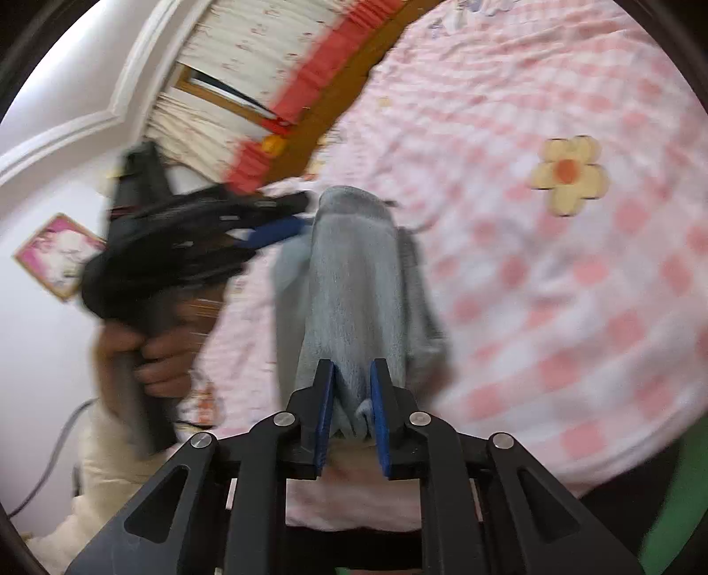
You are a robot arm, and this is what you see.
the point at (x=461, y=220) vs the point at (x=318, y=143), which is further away the point at (x=318, y=143)
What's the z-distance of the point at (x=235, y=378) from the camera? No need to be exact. 65 centimeters
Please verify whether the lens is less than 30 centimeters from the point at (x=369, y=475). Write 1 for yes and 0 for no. 1
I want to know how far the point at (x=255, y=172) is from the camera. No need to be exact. 229 centimeters
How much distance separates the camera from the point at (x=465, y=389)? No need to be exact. 13 centimeters
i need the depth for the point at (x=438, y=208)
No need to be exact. 22 centimeters
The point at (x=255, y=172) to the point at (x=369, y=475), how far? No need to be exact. 268 centimeters
